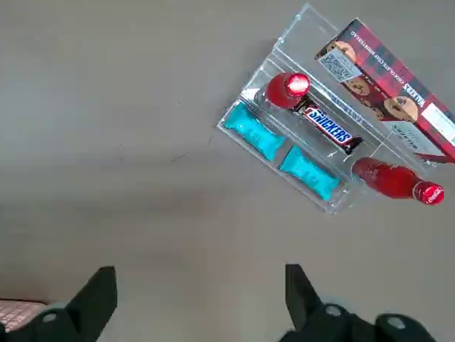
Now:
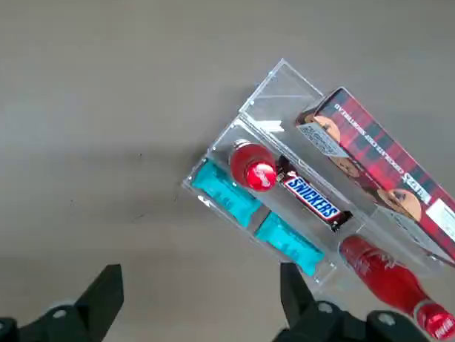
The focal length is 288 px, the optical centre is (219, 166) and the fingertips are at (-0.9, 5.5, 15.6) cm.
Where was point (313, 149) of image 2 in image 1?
[330, 80]
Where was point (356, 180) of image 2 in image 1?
[366, 99]
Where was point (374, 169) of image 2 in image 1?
[382, 81]
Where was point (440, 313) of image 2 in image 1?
[431, 186]
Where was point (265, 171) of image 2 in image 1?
[300, 86]
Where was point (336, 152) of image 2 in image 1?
[351, 73]
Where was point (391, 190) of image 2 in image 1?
[395, 97]
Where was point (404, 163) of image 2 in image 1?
[404, 76]
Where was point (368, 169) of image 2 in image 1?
[377, 82]
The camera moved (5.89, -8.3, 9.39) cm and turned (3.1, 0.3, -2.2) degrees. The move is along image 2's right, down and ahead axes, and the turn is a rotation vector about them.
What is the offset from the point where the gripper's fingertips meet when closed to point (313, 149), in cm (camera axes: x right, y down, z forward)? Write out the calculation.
Match in image 1: (330, 80)
Lens distortion: small
With the camera's turn undone = (330, 80) rotated by (-3.1, -0.3, 2.2) degrees = (330, 101)
Parallax in y = 101 − 149 = -48 px
Pixels from centre = 101 − 166 = -65 px
Depth = (focal length × move down − pixels from centre × move ahead) / parallax = (288 × (-8.3) − (-65) × 9.39) / (-48) = (-2390.4 − (-610.35)) / (-48) = -1780.05 / (-48) = 37.1 cm
Right of the camera = (x − centre x) × depth / focal length = (313 − 219) × 37.1 / 288 = 12.1 cm
Down from the camera = (y − centre y) × depth / focal length = (149 − 166) × 37.1 / 288 = -2.2 cm
Offset = (right, down, depth) − fingertips = (12.1, -2.2, 37.1) − (-0.9, 5.5, 15.6) = (13.0, -7.7, 21.5) cm
Is that point where the fingertips would close? no
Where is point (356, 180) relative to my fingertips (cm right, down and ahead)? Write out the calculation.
Match in image 1: (366, 99)
Lens distortion: small
With the camera's turn undone = (366, 99) rotated by (-3.1, -0.3, 2.2) degrees = (365, 121)
Parallax in y = 121 − 180 = -59 px
Pixels from centre = 121 − 166 = -45 px
Depth = (focal length × move down − pixels from centre × move ahead) / parallax = (288 × (-8.3) − (-45) × 9.39) / (-59) = (-2390.4 − (-422.55)) / (-59) = -1967.85 / (-59) = 33.4 cm
Right of the camera = (x − centre x) × depth / focal length = (356 − 219) × 33.4 / 288 = 15.9 cm
Down from the camera = (y − centre y) × depth / focal length = (180 − 166) × 33.4 / 288 = 1.6 cm
Offset = (right, down, depth) − fingertips = (15.9, 1.6, 33.4) − (-0.9, 5.5, 15.6) = (16.8, -3.9, 17.8) cm
Is that point where the fingertips would close? no
